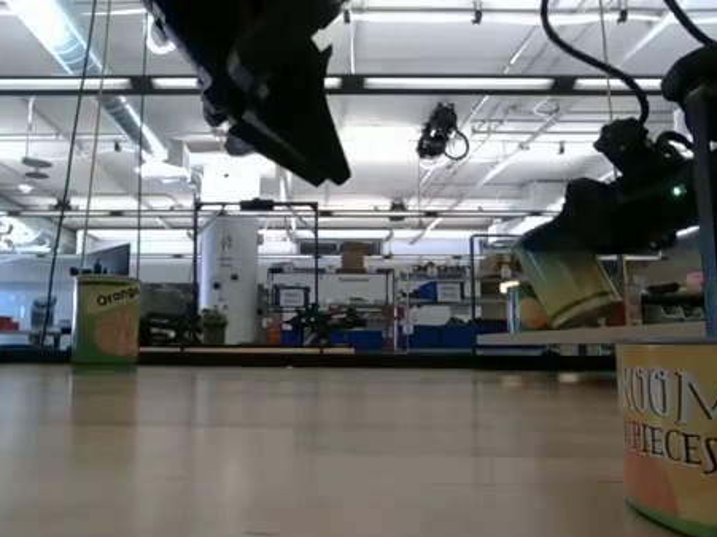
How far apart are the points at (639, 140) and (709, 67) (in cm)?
6.8
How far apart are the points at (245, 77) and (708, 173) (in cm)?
39.2
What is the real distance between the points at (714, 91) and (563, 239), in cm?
15.5
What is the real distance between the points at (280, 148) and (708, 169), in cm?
34.4
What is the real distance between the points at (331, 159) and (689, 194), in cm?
31.9
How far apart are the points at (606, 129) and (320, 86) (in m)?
0.309
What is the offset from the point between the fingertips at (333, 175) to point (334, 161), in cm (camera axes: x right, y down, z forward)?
-0.2, -0.2, -3.3
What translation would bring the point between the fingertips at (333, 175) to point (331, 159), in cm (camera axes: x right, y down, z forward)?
-0.4, -0.2, -3.4
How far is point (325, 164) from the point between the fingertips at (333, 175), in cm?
3.6
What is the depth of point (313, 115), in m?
0.306
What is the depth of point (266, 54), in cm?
24.0
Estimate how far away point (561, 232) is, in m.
0.487
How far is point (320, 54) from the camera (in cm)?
27.9
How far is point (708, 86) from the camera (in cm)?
41.1
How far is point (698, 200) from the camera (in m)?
0.421
